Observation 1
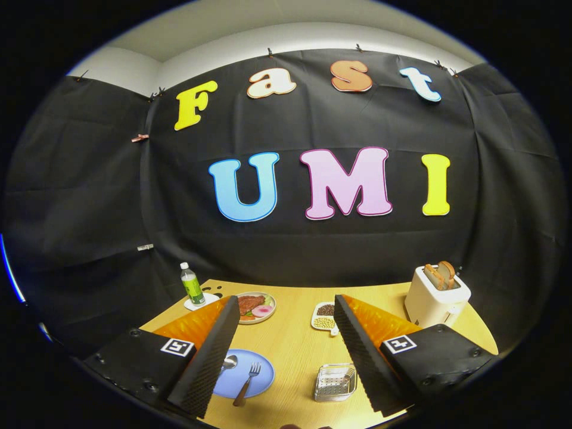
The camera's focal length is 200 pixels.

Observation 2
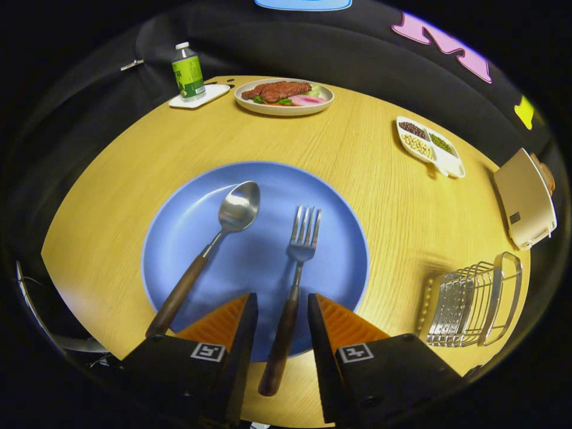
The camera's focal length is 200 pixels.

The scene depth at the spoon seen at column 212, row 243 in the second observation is sixteen centimetres.
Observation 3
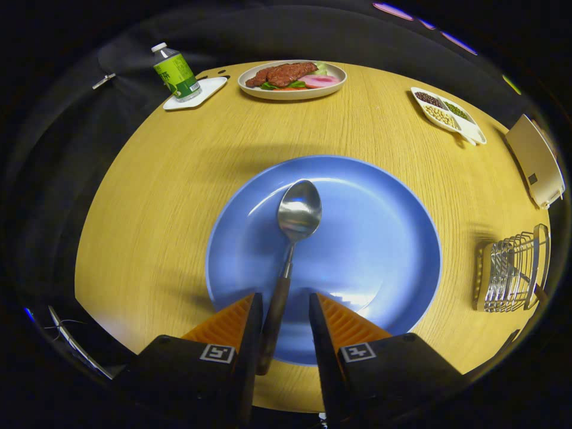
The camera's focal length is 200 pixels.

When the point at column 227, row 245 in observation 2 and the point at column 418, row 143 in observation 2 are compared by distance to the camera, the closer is the point at column 227, row 245 in observation 2.
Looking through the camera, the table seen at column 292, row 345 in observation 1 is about forty-two centimetres away.
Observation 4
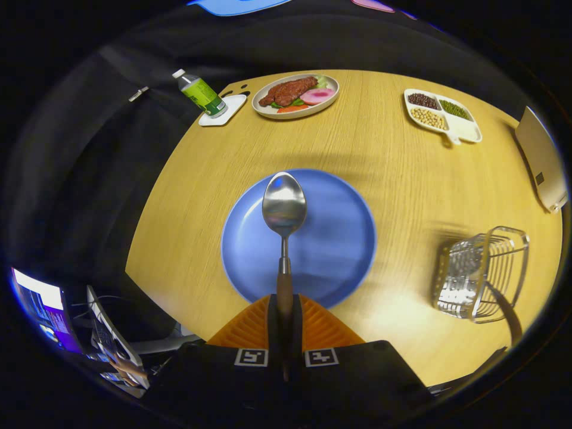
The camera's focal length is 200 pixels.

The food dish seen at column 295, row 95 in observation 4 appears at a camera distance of thirty-four centimetres.
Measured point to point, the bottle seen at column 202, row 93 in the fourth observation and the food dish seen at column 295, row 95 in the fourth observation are twenty-two centimetres apart.
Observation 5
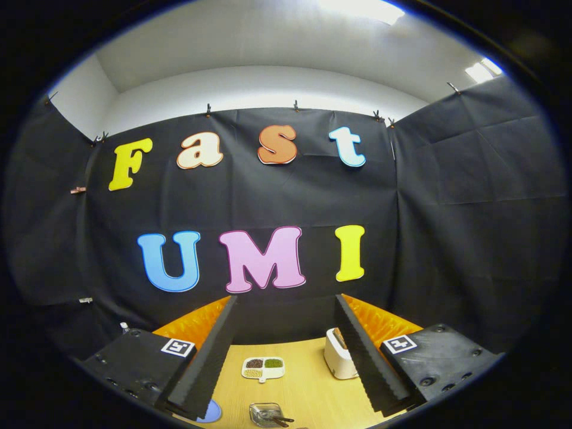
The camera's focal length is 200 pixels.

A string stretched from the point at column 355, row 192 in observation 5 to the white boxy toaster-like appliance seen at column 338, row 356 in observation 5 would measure eighty-four centimetres.
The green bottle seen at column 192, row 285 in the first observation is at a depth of sixty-two centimetres.
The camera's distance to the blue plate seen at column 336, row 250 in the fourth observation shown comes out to twenty-two centimetres.
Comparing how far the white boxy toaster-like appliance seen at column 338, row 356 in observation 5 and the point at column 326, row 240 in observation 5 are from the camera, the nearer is the white boxy toaster-like appliance seen at column 338, row 356 in observation 5.
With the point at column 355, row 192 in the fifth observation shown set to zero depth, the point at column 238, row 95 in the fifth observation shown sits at twenty-one centimetres.
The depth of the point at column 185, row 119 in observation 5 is ninety-four centimetres.
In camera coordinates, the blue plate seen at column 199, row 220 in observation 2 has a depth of eighteen centimetres.
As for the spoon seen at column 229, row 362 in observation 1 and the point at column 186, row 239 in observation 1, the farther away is the point at column 186, row 239 in observation 1.
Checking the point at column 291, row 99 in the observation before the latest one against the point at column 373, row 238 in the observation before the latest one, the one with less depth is the point at column 373, row 238 in the observation before the latest one.
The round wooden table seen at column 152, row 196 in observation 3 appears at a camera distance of twenty-one centimetres.
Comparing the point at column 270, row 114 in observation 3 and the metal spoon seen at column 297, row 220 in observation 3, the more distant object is the point at column 270, row 114 in observation 3.
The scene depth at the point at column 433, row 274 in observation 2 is seventeen centimetres.
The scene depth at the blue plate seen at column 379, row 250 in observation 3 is sixteen centimetres.
